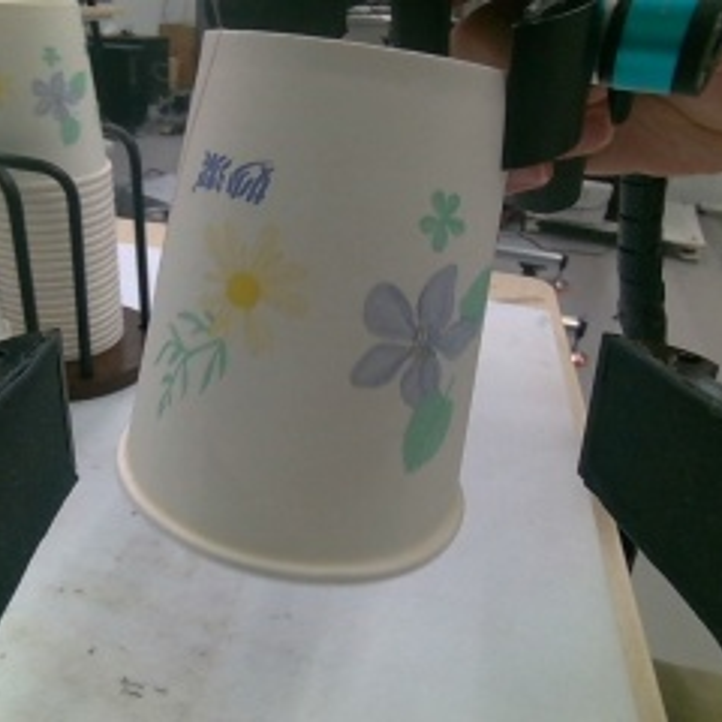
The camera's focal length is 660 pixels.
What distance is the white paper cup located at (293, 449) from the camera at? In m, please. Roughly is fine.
about 0.10 m
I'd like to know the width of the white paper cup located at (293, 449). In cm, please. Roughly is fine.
about 6 cm
